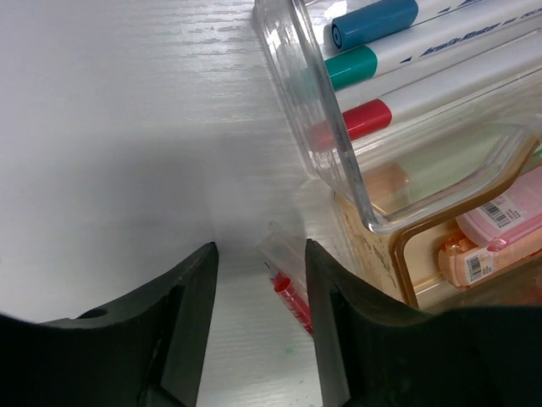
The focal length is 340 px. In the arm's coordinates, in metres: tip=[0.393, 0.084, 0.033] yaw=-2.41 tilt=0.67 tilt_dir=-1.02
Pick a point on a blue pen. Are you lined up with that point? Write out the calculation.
Blue pen: pixel (384, 17)
Spot straight below the gripper: (259, 244)
Error right in the picture: about 0.046 m
Error up in the picture: about 0.092 m
Picture right, in the arm's axes = (cos(yaw), sin(yaw)) = (cos(-2.41), sin(-2.41)) = (-0.744, -0.668)
Picture up, in the arm's axes = (-sin(yaw), cos(yaw)) = (0.668, -0.744)
Move = error right * picture right + error up * picture up = 0.046 * (-0.744, -0.668) + 0.092 * (0.668, -0.744) = (0.027, -0.099) m
Goal = tip + move = (0.393, 0.084) + (0.027, -0.099) = (0.420, -0.015) m
Length of the move = sqrt(0.027^2 + (-0.099)^2) = 0.103 m
Lined up (within 0.02 m)? 0.103 >= 0.02, so no
